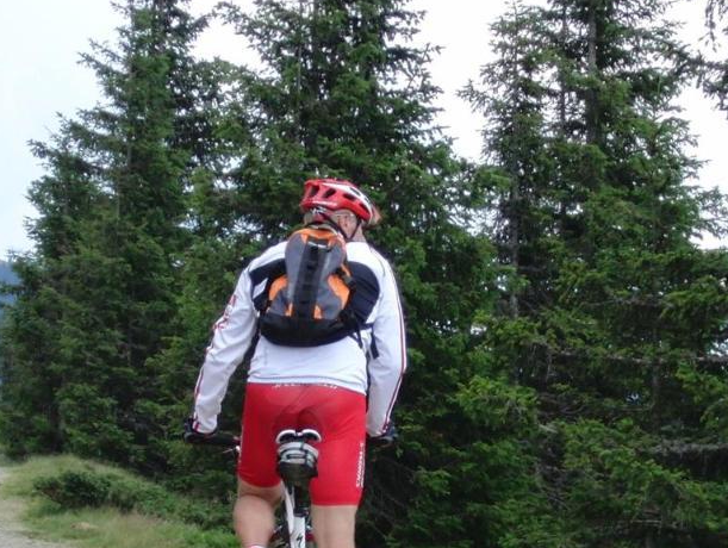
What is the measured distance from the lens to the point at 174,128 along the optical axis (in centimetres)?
2851

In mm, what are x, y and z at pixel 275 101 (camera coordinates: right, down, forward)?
(-1165, -2251, 15031)

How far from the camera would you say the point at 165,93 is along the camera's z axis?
2751cm

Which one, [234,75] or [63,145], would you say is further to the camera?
[63,145]

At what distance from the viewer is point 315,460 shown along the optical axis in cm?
436

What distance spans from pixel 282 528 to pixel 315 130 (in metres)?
10.8

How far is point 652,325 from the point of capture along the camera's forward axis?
44.9 ft

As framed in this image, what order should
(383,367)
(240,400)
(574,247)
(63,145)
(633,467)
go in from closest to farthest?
(383,367), (633,467), (240,400), (574,247), (63,145)

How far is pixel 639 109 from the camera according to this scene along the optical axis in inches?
872

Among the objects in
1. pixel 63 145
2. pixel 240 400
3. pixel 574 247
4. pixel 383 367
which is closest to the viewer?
pixel 383 367

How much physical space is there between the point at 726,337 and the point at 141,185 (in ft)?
55.6

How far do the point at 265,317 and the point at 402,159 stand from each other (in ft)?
33.8

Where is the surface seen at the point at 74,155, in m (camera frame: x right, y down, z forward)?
(-8.23, -3.38, 32.03)

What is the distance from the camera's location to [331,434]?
441 centimetres

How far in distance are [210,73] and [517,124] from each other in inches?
367

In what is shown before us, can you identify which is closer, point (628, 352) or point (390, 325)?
point (390, 325)

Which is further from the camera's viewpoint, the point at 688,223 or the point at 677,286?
the point at 688,223

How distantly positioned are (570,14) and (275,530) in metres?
19.6

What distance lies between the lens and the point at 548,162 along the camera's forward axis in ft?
72.2

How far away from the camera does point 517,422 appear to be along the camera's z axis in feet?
42.8

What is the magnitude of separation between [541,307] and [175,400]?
22.7ft

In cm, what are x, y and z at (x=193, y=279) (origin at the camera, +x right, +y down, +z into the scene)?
(-230, 7, 1522)

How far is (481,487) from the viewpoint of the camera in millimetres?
14411
